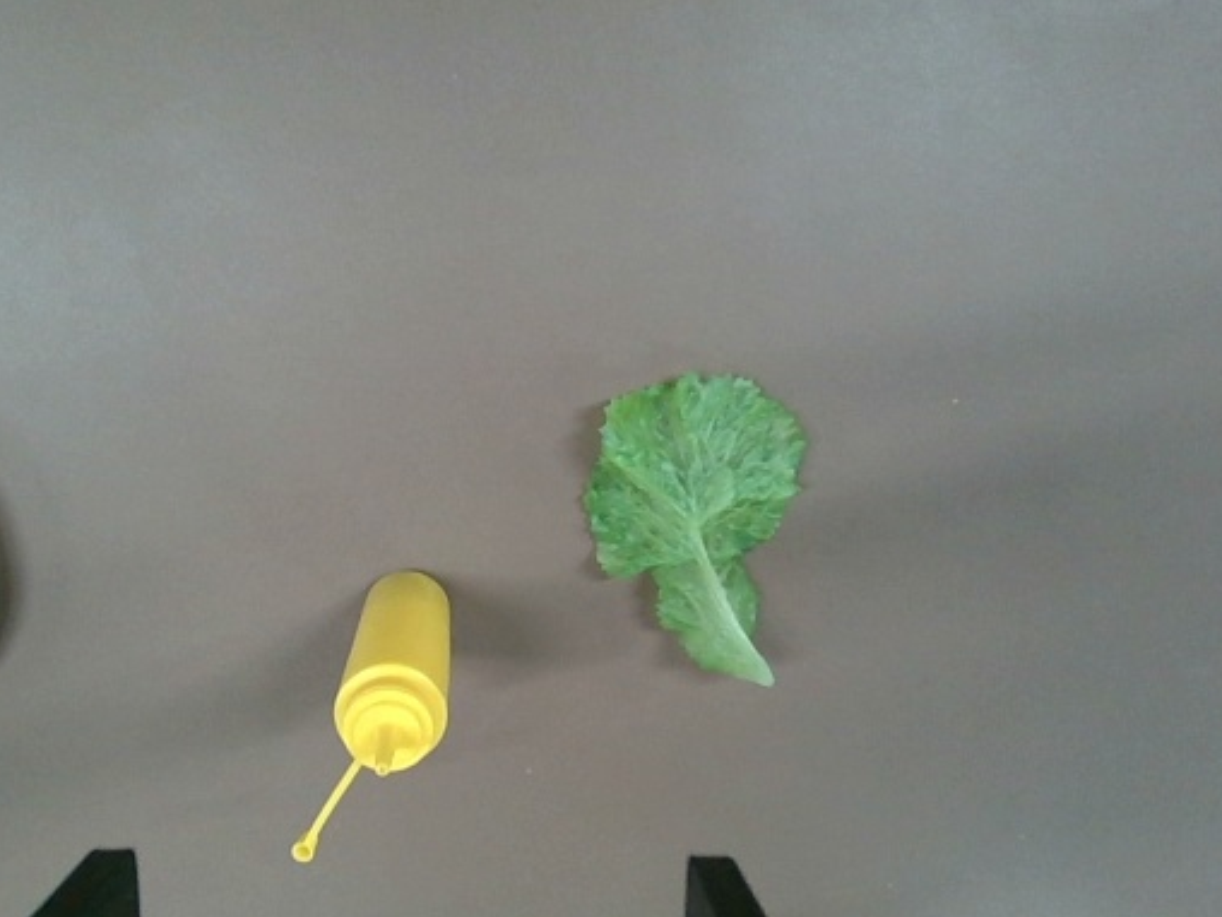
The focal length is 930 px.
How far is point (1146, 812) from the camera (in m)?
0.568
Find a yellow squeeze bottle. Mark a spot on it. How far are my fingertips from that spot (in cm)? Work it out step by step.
Where the fingertips would meet: at (420, 877), depth ~ 16.4 cm
Yellow squeeze bottle: at (393, 696), depth ~ 38.2 cm
Forward = object depth - fingertip depth = 38.2 - 16.4 = 21.8 cm
Right of the fingertips ~ -2.6 cm
Down from the fingertips ~ 0.5 cm
Straight-line distance = sqrt(forward**2 + right**2 + down**2) = sqrt(21.8**2 + (-2.6)**2 + 0.5**2) = 22.0 cm
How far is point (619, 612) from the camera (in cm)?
52.9
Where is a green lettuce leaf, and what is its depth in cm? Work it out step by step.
Location: (693, 484)
Edge pixels: (671, 632), (709, 377)
Span in pixels = sqrt((709 - 671)**2 + (632 - 377)**2) = 258 px
True span ~ 13.8 cm
Distance from the camera = focal length * true span / span in pixels = 930 * 13.8 / 258 = 49.7 cm
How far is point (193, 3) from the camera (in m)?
0.439
